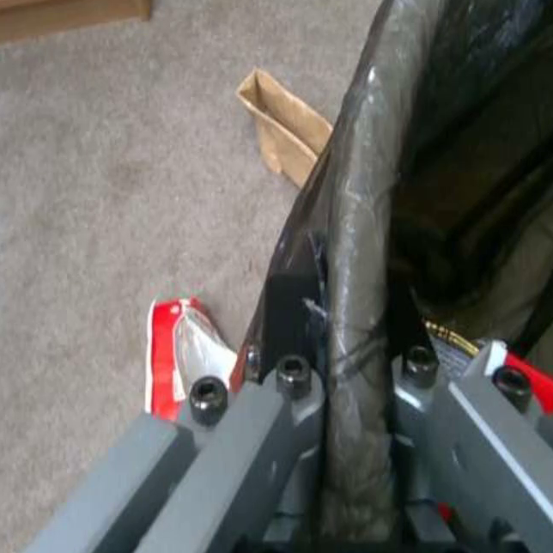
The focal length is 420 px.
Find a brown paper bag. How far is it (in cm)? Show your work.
Location: (286, 128)
Endpoints: (260, 149), (299, 99)
Size in pixels = √((299 - 260)² + (149 - 99)²) = 63 px
True size ≈ 7.9 cm
Distance = focal length · true size / size in pixels = 420 · 7.9 / 63 = 52.7 cm
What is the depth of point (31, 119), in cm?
68.2
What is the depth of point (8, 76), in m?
0.728
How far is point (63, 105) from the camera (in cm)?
68.3
